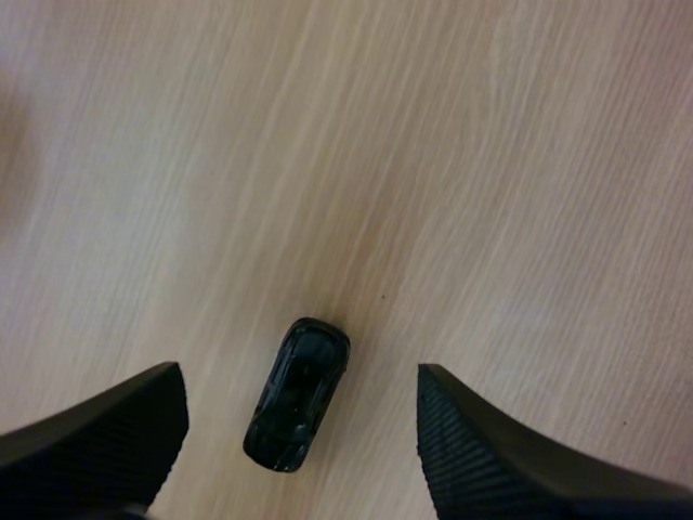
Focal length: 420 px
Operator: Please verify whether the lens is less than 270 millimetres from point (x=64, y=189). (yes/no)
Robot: Yes
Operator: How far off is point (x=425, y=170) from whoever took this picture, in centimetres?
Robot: About 18.1 centimetres from the camera.
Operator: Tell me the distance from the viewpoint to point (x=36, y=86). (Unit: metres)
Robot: 0.182 metres or so.
